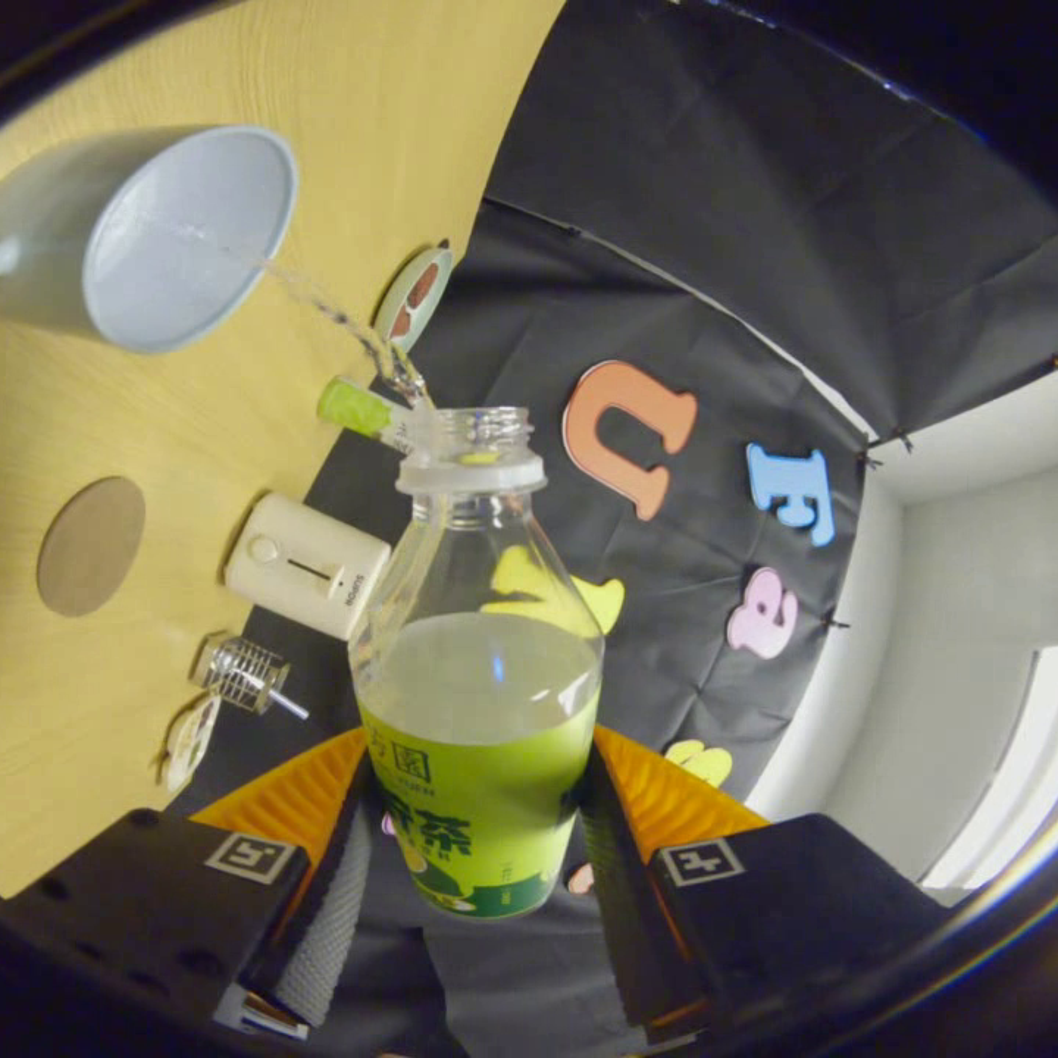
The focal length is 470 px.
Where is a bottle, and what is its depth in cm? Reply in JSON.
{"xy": [472, 656], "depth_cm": 9.5}
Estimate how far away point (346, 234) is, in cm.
36.9
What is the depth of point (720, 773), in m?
1.008
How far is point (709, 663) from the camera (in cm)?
96.5
